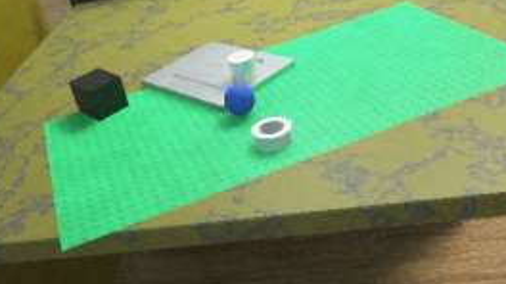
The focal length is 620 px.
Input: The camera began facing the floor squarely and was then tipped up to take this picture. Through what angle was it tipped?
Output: About 59 degrees.
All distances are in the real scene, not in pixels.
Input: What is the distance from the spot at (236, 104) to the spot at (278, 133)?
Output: About 3.7in.
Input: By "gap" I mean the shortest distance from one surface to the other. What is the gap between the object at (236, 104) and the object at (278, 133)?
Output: About 1.8in.
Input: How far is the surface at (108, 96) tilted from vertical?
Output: About 1 degree.
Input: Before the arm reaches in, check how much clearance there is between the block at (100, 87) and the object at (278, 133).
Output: About 9.7in.
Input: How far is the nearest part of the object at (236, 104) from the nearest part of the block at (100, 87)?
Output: About 6.8in.
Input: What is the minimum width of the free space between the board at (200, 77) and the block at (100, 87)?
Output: About 1.9in.
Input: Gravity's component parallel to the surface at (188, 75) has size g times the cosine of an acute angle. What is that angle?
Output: About 86 degrees.
